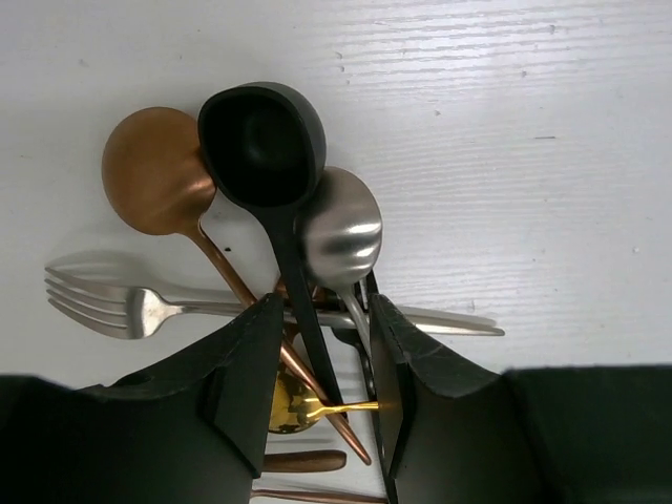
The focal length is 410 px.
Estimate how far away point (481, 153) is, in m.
0.184
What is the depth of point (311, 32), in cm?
16.0
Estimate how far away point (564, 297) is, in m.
0.215
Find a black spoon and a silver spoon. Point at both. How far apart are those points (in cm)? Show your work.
Black spoon: pixel (259, 130), depth ≈ 15.3 cm
Silver spoon: pixel (339, 225), depth ≈ 15.9 cm
Difference across the image ≈ 4.6 cm
Depth difference = 15.9 − 15.3 = 0.6 cm
Straight-line distance = √(difference across the image² + depth difference²) = √(4.6² + 0.6²) = 4.6 cm
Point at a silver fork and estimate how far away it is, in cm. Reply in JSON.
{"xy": [120, 312], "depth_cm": 19.3}
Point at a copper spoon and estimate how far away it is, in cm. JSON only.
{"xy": [160, 188], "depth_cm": 15.8}
